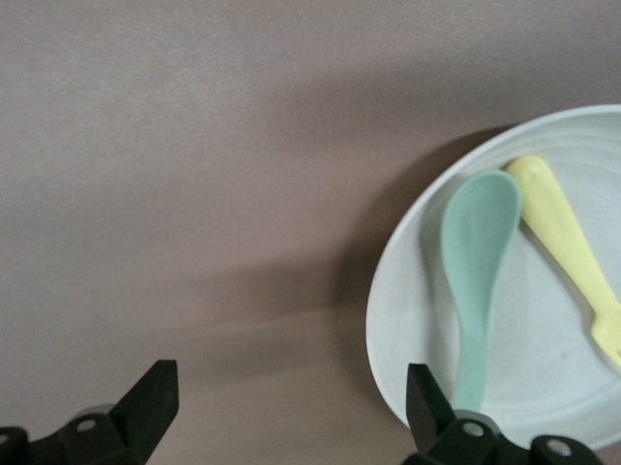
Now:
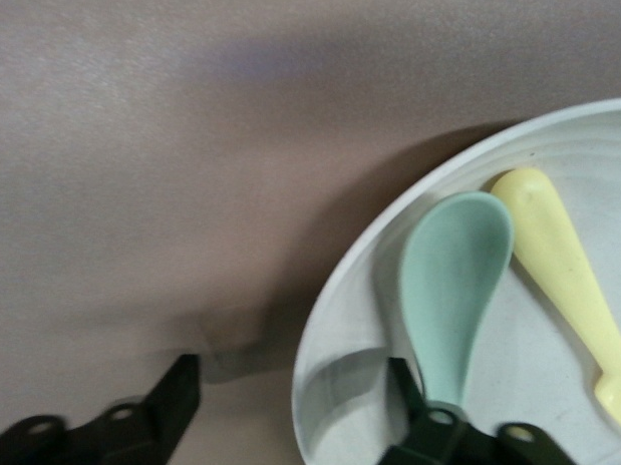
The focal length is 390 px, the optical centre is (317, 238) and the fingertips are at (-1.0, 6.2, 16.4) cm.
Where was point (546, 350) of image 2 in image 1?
[551, 297]
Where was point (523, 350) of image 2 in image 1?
[533, 296]
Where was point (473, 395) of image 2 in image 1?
[495, 335]
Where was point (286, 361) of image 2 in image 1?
[356, 298]
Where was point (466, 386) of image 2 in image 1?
[489, 325]
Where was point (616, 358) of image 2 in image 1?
[606, 303]
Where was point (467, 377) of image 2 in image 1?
[490, 317]
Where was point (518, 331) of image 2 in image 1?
[528, 280]
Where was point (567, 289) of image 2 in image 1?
[564, 245]
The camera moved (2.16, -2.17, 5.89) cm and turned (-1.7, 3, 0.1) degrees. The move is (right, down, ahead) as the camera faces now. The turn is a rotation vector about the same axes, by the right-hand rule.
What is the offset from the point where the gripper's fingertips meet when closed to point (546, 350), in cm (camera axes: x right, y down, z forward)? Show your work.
Match in image 1: (551, 297)
Lens distortion: small
With the camera's turn undone = (551, 297) rotated by (1.7, -3, -0.1) degrees = (523, 283)
Disparity in y = 283 - 350 = -67 px
Pixels from centre = 283 - 238 = 45 px
Depth = (focal length * move down - pixels from centre * move ahead) / disparity = (390 * (-2.17) - 45 * 5.89) / (-67) = (-846.3 - 265.05) / (-67) = -1111.35 / (-67) = 16.6 cm
Right of the camera ~ 9.9 cm
Down from the camera ~ 4.8 cm
Offset = (right, down, depth) - fingertips = (9.9, 4.8, 16.6) - (-1.0, 6.2, 16.4) = (10.9, -1.4, 0.2) cm
Would closing now pinch that exact spot? no
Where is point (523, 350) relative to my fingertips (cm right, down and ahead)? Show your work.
Match in image 1: (533, 296)
Lens distortion: small
With the camera's turn undone = (533, 296) rotated by (1.7, -3, -0.1) degrees = (506, 282)
Disparity in y = 282 - 350 = -68 px
Pixels from centre = 282 - 238 = 44 px
Depth = (focal length * move down - pixels from centre * move ahead) / disparity = (390 * (-2.17) - 44 * 5.89) / (-68) = (-846.3 - 259.16) / (-68) = -1105.46 / (-68) = 16.3 cm
Right of the camera = (x - centre x) * depth / focal length = (523 - 317) * 16.3 / 390 = 8.6 cm
Down from the camera = (y - centre y) * depth / focal length = (350 - 238) * 16.3 / 390 = 4.7 cm
Offset = (right, down, depth) - fingertips = (8.6, 4.7, 16.3) - (-1.0, 6.2, 16.4) = (9.6, -1.5, -0.1) cm
Would closing now pinch that exact spot? no
